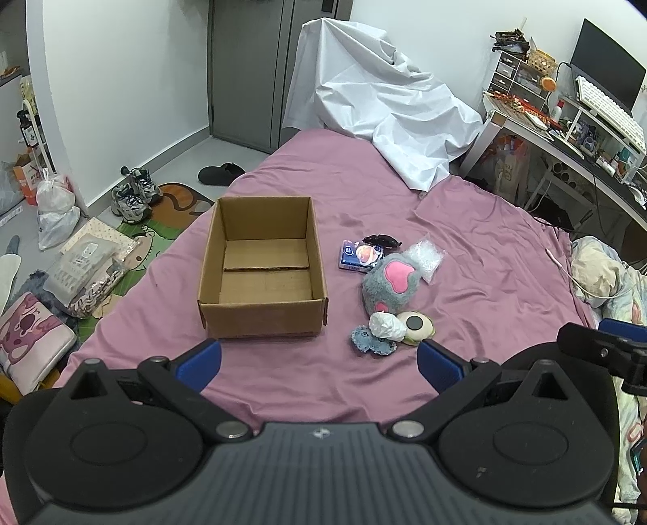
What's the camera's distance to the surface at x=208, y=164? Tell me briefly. It's 143.8 cm away.
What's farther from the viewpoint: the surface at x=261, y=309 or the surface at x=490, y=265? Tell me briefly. It's the surface at x=490, y=265.
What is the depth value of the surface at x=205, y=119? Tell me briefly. The depth is 154.2 cm.
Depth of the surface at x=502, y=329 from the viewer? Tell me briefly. Estimated at 43.6 cm.
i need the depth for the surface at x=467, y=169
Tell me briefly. 92.1 cm.
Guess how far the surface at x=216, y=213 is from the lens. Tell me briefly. Around 43.1 cm.
